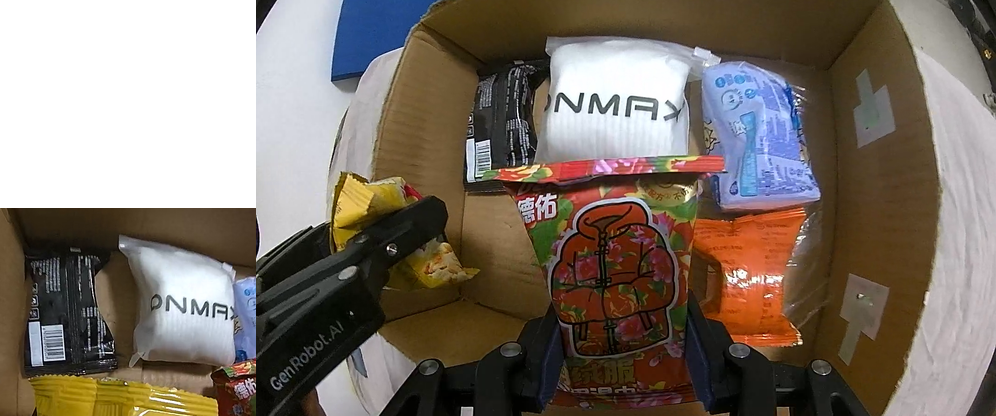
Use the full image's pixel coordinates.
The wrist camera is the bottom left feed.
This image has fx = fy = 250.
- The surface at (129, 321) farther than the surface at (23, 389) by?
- 3.5 centimetres
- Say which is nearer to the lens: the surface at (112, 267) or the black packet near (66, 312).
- the black packet near (66, 312)
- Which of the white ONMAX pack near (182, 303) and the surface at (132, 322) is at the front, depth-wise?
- the white ONMAX pack near (182, 303)
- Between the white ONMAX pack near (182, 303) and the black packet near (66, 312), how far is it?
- 9.7 centimetres
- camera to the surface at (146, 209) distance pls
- 18.8 centimetres
